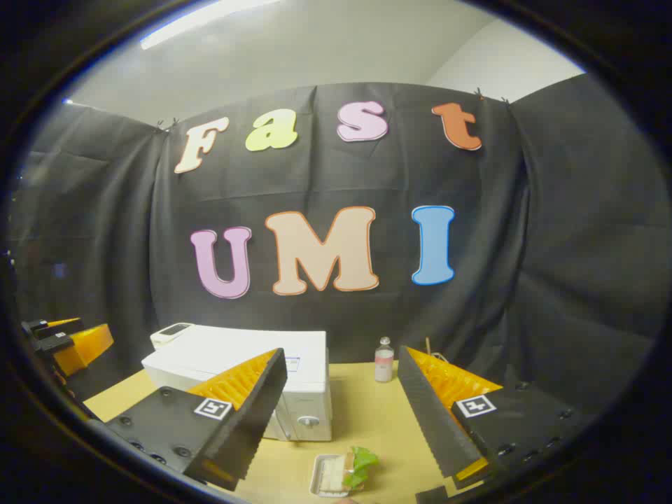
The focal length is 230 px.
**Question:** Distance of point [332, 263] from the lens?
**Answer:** 71.6 cm.

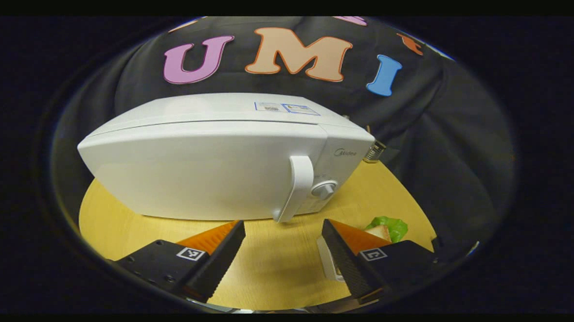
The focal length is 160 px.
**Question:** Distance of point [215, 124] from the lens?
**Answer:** 14.2 cm.

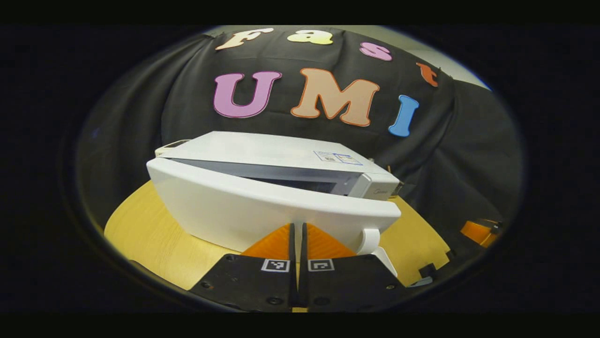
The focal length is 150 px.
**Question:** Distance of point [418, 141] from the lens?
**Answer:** 54.9 cm.

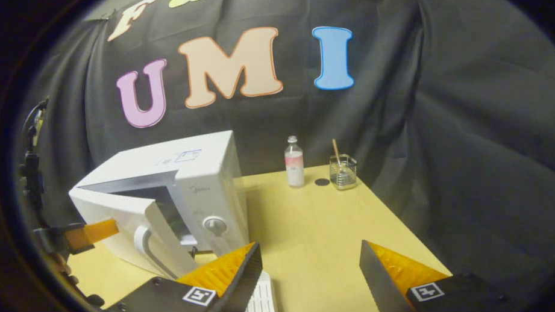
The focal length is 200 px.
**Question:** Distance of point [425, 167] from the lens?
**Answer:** 67.3 cm.

